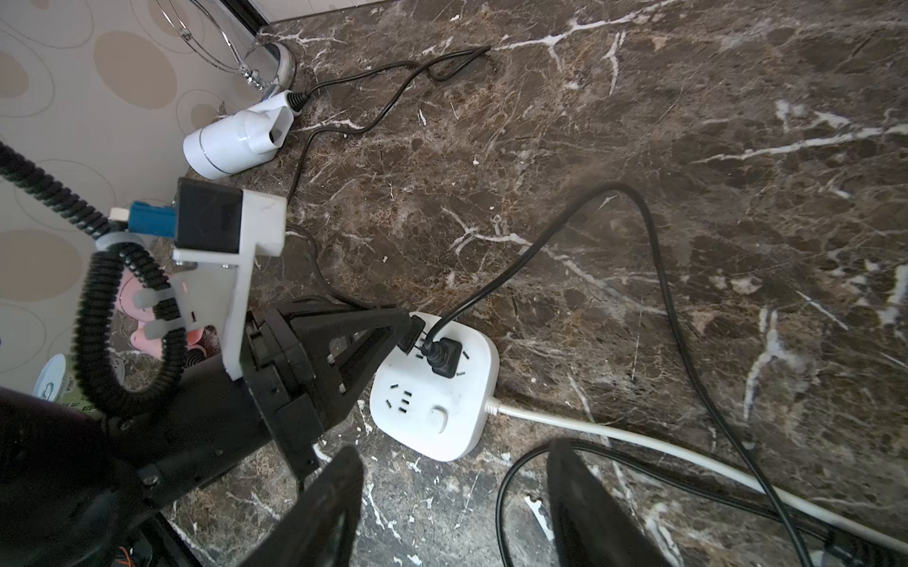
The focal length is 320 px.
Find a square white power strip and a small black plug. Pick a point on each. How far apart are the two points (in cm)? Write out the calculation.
Square white power strip: pixel (427, 408), depth ≈ 24.9 cm
Small black plug: pixel (442, 353), depth ≈ 24.6 cm
Difference across the image ≈ 4.3 cm
Depth difference = 24.9 − 24.6 = 0.3 cm
Straight-line distance = √(difference across the image² + depth difference²) = √(4.3² + 0.3²) = 4.3 cm
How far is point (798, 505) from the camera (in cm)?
17.8
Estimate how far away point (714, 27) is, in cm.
27.9
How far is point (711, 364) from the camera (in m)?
0.215
